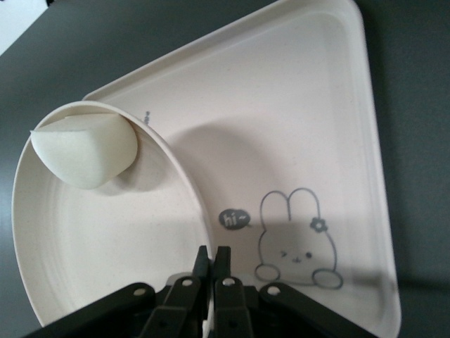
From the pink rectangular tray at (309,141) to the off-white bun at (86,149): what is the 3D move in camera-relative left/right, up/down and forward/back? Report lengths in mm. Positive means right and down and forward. (-130, 7, -24)
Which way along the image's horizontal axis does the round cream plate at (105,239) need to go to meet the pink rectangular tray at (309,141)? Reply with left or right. right
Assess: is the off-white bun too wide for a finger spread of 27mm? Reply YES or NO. YES
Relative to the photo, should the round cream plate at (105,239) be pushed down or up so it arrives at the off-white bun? up
